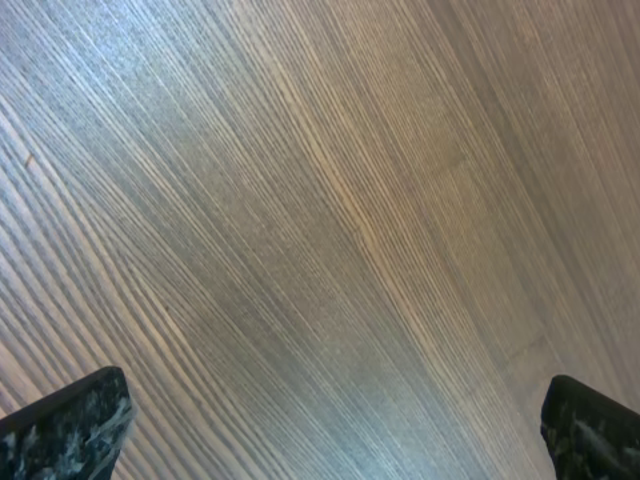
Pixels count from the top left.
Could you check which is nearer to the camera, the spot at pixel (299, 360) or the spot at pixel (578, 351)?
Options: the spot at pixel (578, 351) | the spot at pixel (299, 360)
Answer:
the spot at pixel (299, 360)
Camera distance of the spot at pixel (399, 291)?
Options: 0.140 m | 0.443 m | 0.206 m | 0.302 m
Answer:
0.302 m
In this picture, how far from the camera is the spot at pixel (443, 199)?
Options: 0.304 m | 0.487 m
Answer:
0.304 m
